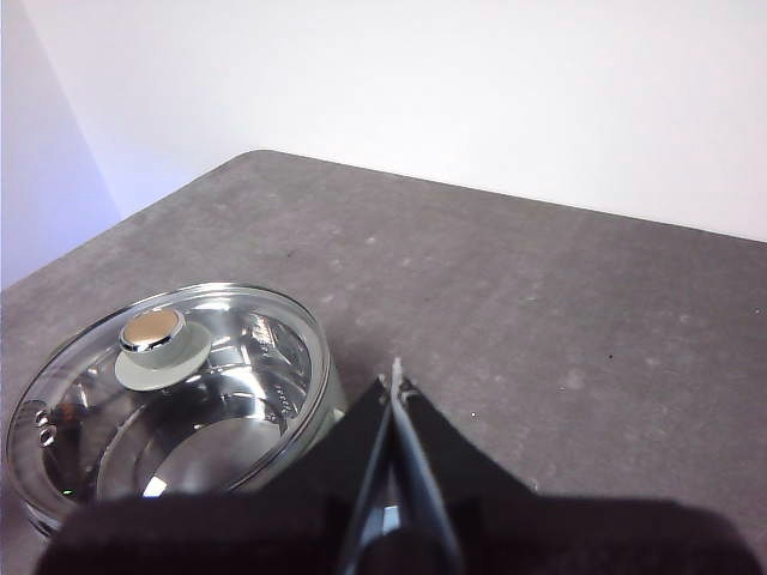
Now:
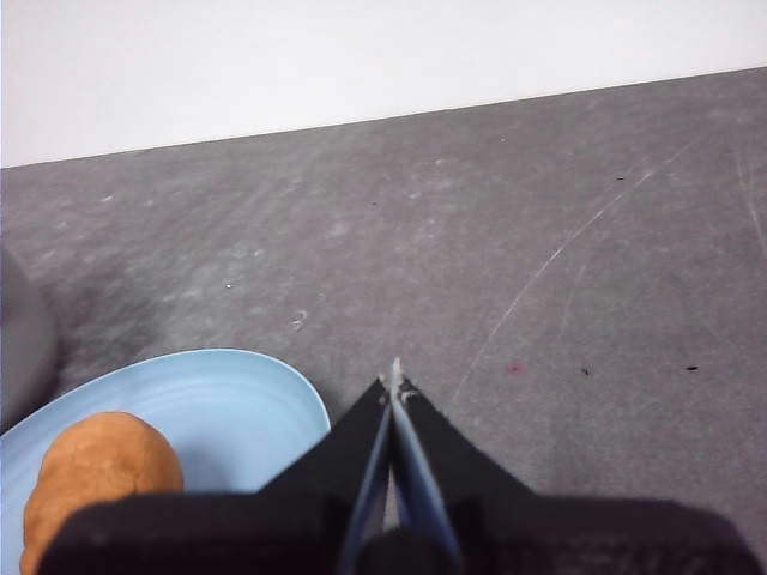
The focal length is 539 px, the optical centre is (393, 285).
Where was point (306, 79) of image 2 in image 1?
[567, 161]
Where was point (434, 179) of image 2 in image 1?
[675, 344]
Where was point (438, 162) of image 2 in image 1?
[682, 318]
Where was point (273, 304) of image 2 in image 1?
[509, 457]
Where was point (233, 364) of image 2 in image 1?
hidden
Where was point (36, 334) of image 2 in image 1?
hidden
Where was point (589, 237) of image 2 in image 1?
out of view
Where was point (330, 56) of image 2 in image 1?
[599, 150]
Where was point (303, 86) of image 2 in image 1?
[562, 166]
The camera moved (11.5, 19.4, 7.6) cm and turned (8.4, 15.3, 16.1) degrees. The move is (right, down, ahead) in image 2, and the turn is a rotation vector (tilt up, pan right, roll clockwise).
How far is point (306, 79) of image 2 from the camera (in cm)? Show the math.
In image 1: (567, 161)
Lens distortion: small
Without the rotation = (567, 161) rotated by (-8.4, -15.3, -16.1) degrees = (389, 224)
Parallax in y = 224 - 79 = 145 px
Pixels from centre = 224 - 285 = -61 px
Depth = (focal length × move down - pixels from centre × move ahead) / parallax = (539 × 19.4 - (-61) × 7.6) / 145 = (10456.6 - (-463.6)) / 145 = 10920.2 / 145 = 75.3 cm
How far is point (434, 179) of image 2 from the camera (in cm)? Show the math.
In image 1: (675, 344)
Lens distortion: small
Without the rotation = (675, 344) rotated by (-8.4, -15.3, -16.1) degrees = (530, 360)
Parallax in y = 360 - 179 = 181 px
Pixels from centre = 360 - 285 = 75 px
Depth = (focal length × move down - pixels from centre × move ahead) / parallax = (539 × 19.4 - 75 × 7.6) / 181 = (10456.6 - 570) / 181 = 9886.6 / 181 = 54.6 cm
